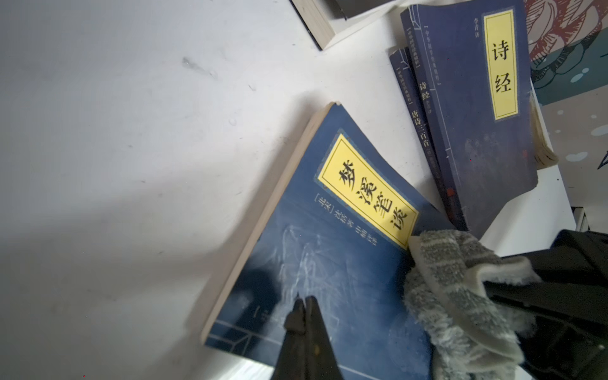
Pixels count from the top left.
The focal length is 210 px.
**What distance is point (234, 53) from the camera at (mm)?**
Approximately 118 millimetres

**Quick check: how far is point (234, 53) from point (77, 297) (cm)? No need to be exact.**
Approximately 12 centimetres

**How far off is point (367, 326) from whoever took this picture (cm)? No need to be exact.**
Approximately 13 centimetres

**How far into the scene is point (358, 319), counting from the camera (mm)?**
Approximately 127 millimetres

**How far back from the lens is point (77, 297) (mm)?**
Approximately 81 millimetres

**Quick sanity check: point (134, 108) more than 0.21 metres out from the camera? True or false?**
False

